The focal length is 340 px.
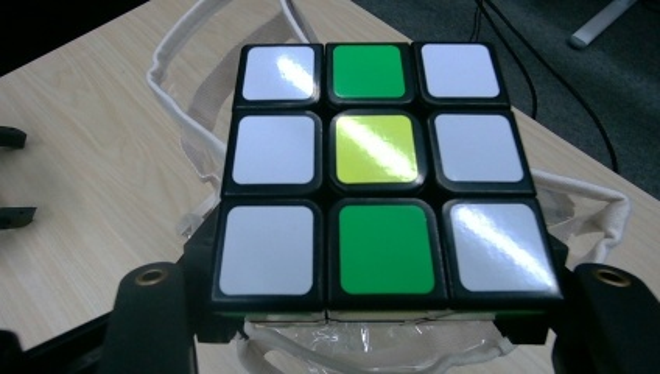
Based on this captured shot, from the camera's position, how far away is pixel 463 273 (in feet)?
0.215

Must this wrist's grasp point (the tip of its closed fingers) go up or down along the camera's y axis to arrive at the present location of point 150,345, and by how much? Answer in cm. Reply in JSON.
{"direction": "down", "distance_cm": 1.8}

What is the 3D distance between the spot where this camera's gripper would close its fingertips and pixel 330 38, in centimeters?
38.7

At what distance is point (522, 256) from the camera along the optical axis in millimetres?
67

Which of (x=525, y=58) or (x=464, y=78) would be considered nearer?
(x=464, y=78)

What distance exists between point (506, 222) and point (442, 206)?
1.3cm

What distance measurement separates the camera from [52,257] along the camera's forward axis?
309 mm

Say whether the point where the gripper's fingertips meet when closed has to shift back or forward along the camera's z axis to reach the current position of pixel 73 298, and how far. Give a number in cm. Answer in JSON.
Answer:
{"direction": "forward", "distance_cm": 18.2}

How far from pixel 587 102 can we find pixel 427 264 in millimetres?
1614

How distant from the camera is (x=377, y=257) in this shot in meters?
0.067

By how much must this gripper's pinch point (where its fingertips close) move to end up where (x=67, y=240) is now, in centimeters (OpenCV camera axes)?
(-25.5, 4.4, 20.4)

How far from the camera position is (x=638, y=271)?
0.323m

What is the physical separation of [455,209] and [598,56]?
1.827 m

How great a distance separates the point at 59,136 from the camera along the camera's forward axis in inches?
14.36

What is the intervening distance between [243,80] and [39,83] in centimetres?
45.2

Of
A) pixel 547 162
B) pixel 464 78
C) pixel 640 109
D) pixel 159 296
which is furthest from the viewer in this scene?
pixel 640 109

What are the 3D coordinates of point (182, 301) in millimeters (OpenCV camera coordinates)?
(-27, 21, 62)

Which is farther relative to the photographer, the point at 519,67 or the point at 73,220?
the point at 519,67

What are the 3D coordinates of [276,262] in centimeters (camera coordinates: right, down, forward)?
(-1.0, 1.5, 6.7)

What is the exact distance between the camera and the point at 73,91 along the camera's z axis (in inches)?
15.41

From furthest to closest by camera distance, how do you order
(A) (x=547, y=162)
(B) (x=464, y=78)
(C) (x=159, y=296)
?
1. (A) (x=547, y=162)
2. (B) (x=464, y=78)
3. (C) (x=159, y=296)

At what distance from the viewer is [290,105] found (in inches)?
3.29

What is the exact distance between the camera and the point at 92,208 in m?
0.331

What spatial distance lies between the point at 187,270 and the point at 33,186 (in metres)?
0.377

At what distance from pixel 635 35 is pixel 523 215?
2034 millimetres

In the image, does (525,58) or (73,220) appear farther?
(525,58)

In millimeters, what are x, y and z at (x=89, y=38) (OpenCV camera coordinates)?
(-305, -189, 427)
